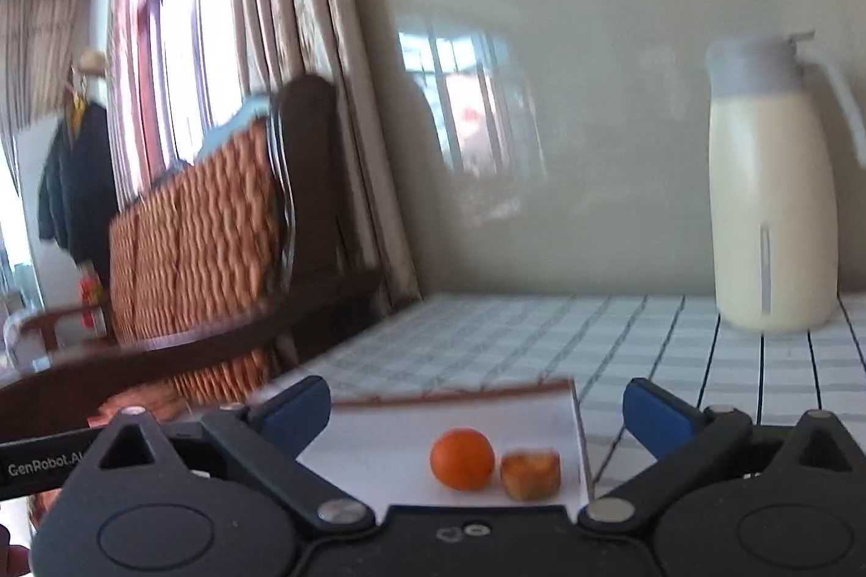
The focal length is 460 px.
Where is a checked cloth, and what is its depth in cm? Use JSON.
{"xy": [856, 359], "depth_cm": 27.5}
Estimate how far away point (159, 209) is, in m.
1.00
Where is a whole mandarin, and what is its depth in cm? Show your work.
Position in the image: (462, 458)
Endpoints: (428, 459), (495, 459)
Apparent size = 495 − 428 = 67 px
Physical size ≈ 3.8 cm
Depth = focal length × physical size ÷ apparent size = 460 × 3.8 ÷ 67 = 26.1 cm
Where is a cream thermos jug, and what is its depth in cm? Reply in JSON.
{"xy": [773, 200], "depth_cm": 32.8}
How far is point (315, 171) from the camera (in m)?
0.66
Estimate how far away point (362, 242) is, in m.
0.73
